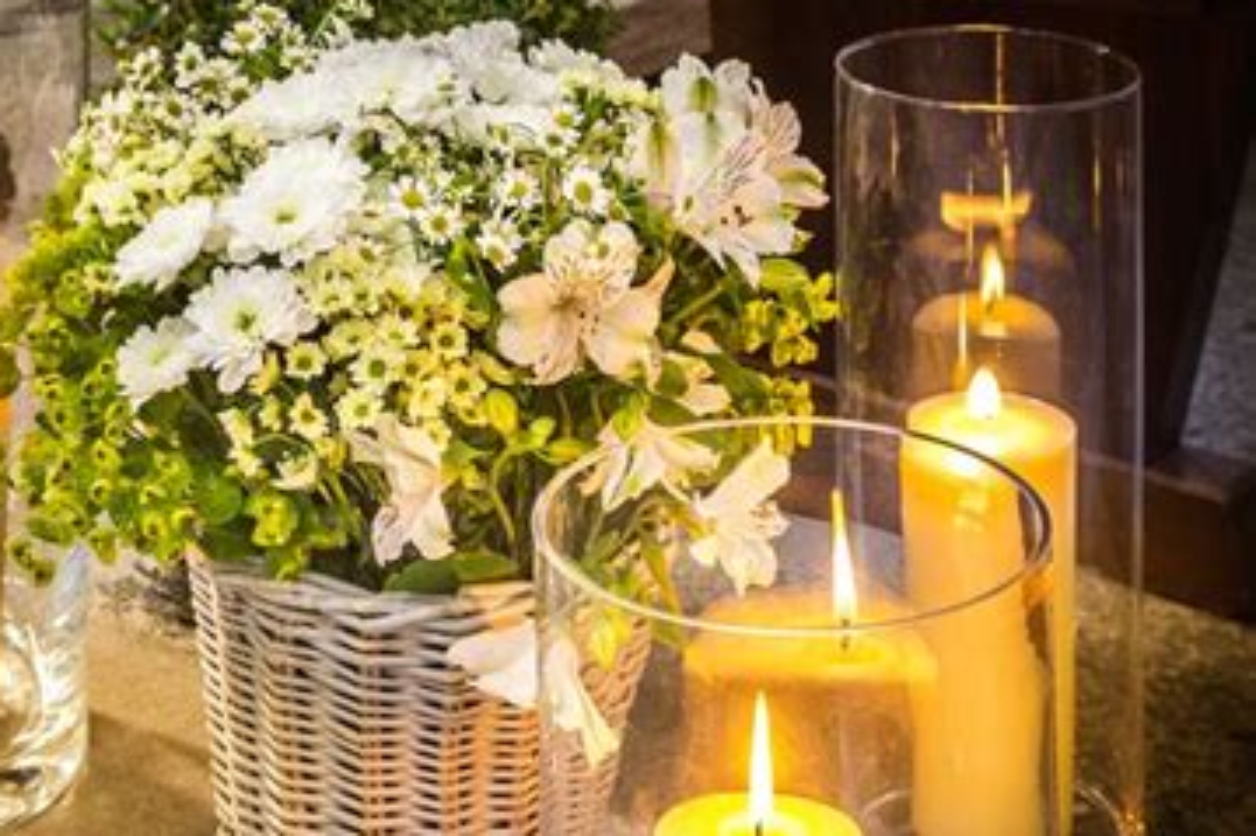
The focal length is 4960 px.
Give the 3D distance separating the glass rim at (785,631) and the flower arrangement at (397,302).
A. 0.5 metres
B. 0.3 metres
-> B.
